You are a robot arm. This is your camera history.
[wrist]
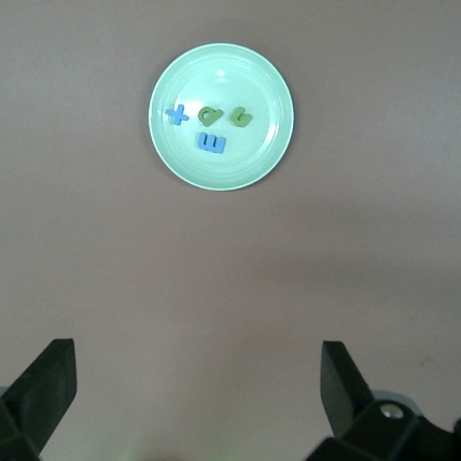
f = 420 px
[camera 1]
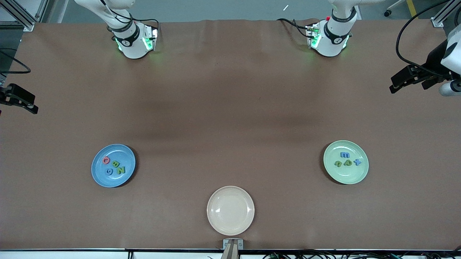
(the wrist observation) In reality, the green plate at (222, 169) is 20.1 cm wide.
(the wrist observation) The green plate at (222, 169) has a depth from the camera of 60.4 cm.
